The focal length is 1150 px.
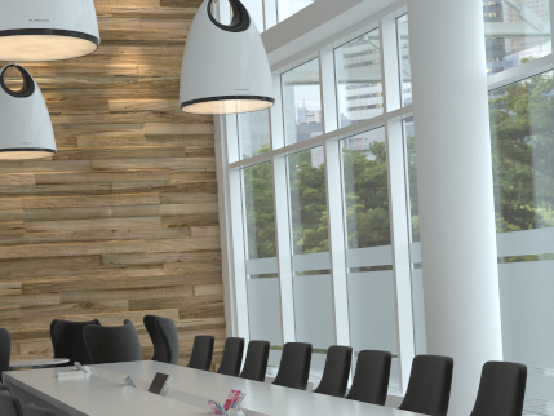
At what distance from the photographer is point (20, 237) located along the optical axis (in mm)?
15956

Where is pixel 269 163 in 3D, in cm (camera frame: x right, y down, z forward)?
(-11, -60, 1578)

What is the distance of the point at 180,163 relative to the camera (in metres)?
16.7

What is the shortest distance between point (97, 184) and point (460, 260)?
780cm

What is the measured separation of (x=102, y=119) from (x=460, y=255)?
7964 millimetres

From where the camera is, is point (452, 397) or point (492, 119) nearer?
point (452, 397)

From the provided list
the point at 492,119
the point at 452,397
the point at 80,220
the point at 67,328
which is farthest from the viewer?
the point at 80,220

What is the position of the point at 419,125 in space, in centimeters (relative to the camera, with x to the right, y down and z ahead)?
(124, -71, 1007)

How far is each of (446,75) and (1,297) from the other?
828 cm

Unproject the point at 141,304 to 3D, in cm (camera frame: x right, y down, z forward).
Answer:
(-195, 139, 1642)

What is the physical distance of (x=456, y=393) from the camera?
9.76m

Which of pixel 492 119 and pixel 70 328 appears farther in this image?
pixel 70 328

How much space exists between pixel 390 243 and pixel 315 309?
2.21m

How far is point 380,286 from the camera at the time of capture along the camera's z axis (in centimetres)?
1295

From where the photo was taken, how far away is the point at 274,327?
15.8m

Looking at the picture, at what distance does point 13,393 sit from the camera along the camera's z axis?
11114 millimetres

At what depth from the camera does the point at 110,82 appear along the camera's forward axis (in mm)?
16545

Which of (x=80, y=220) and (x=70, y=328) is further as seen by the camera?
(x=80, y=220)

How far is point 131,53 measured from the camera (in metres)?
16.7

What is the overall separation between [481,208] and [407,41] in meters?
2.96

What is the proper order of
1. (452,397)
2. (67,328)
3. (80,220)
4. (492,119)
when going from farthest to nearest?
(80,220), (67,328), (492,119), (452,397)

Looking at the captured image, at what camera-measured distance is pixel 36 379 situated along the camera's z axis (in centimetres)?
995

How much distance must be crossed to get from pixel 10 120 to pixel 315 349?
4.78 m
